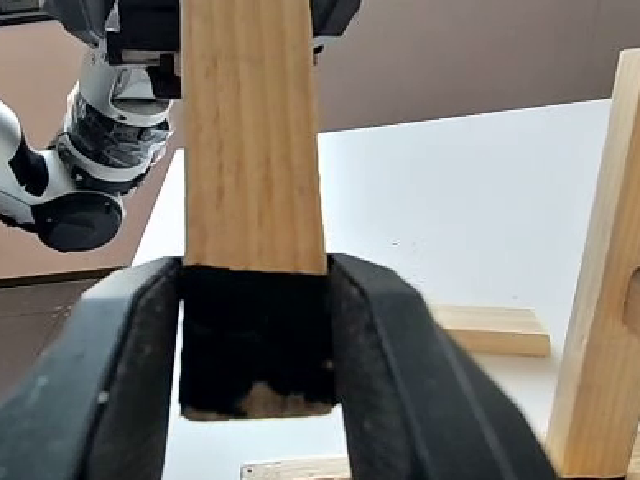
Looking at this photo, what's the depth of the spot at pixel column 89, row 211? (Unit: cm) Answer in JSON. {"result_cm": 40.6}
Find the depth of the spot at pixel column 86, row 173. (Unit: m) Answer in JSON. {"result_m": 0.387}
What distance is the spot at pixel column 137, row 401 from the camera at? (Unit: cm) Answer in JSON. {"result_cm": 6.9}
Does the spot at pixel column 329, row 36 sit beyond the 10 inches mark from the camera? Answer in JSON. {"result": false}
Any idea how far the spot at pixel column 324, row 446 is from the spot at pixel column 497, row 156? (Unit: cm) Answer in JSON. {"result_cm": 50.3}
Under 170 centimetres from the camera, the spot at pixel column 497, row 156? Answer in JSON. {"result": true}
